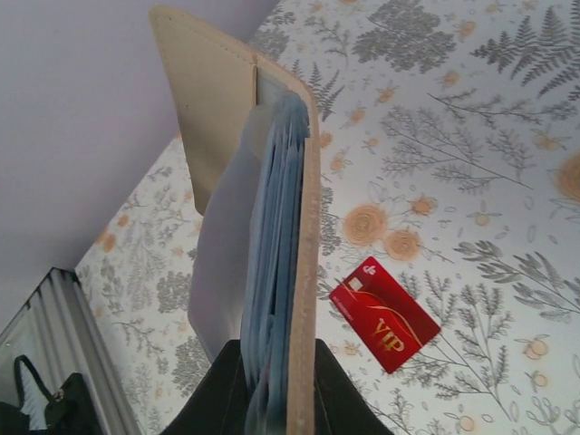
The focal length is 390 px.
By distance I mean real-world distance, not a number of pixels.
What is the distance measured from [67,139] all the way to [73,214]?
0.411 feet

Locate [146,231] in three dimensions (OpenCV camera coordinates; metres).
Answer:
(-0.200, 0.020, 0.531)

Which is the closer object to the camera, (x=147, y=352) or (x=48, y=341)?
(x=147, y=352)

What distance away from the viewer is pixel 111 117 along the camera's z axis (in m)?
0.555

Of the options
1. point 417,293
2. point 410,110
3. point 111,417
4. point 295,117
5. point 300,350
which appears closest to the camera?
point 300,350

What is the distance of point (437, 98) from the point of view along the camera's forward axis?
376 mm

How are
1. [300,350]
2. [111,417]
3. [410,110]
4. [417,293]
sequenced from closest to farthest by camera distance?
[300,350] → [417,293] → [410,110] → [111,417]

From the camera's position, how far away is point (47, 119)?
0.505 metres

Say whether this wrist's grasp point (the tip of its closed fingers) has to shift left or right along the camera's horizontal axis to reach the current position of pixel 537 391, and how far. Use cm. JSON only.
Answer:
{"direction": "right", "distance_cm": 16.1}

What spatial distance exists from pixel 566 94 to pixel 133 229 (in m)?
0.514

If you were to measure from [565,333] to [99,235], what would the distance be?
63.0 cm

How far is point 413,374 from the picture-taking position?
0.293 metres

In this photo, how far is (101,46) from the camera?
1.645 ft

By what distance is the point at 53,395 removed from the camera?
1.567ft

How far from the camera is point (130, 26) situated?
512 millimetres

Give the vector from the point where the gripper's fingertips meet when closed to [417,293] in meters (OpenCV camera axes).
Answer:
(0.104, 0.026, 0.220)

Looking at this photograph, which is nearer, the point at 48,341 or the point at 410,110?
the point at 410,110

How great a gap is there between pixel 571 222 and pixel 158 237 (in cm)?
44.1

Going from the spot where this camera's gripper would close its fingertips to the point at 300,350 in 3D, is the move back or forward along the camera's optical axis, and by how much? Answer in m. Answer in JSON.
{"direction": "back", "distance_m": 0.028}

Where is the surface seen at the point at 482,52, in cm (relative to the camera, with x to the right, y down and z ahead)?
(17.9, -15.4, 37.0)

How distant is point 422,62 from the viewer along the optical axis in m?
0.401

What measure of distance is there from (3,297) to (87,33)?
0.428 meters

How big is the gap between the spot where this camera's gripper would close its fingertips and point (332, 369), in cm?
2.5

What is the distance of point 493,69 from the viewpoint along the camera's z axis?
358 millimetres

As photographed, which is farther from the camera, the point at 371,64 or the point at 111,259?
the point at 111,259

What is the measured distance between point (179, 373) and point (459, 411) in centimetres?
27.3

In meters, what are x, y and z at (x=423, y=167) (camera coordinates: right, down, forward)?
(0.120, -0.045, 0.356)
